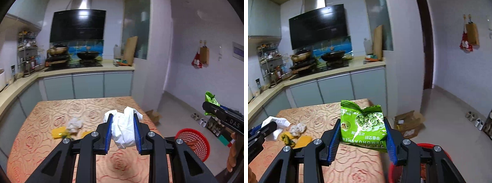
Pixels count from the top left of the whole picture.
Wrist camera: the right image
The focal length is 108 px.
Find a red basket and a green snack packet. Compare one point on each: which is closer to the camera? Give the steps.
Red basket: pixel (392, 174), depth ≈ 22.8 cm
Green snack packet: pixel (364, 125), depth ≈ 10.2 cm
Depths: 10.2 < 22.8
Closer to the camera: green snack packet
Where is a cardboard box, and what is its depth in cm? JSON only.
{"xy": [409, 123], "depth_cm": 99.3}
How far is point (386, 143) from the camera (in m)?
0.10
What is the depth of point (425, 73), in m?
1.92
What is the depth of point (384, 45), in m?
1.02
